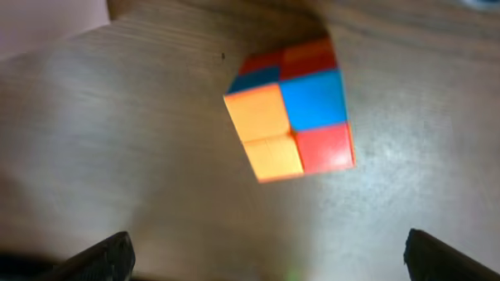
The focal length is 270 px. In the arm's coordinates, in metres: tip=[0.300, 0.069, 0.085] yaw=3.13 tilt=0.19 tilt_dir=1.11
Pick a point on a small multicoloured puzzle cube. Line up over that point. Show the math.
Small multicoloured puzzle cube: at (284, 98)
Where the gripper would land: (270, 167)
Error right in the picture ≈ 0.005 m
Error up in the picture ≈ 0.036 m
Picture right, in the arm's axes = (cos(yaw), sin(yaw)) = (cos(3.13), sin(3.13)) = (-1.000, 0.012)
Picture up, in the arm's axes = (-sin(yaw), cos(yaw)) = (-0.012, -1.000)
Move = error right * picture right + error up * picture up = 0.005 * (-1.000, 0.012) + 0.036 * (-0.012, -1.000) = (-0.005, -0.036) m
New position = tip + move = (0.300, 0.069) + (-0.005, -0.036) = (0.295, 0.033) m
Distance to move = sqrt((-0.005)^2 + (-0.036)^2) = 0.036 m
Already lined up (within 0.02 m)? 0.036 >= 0.02, so no
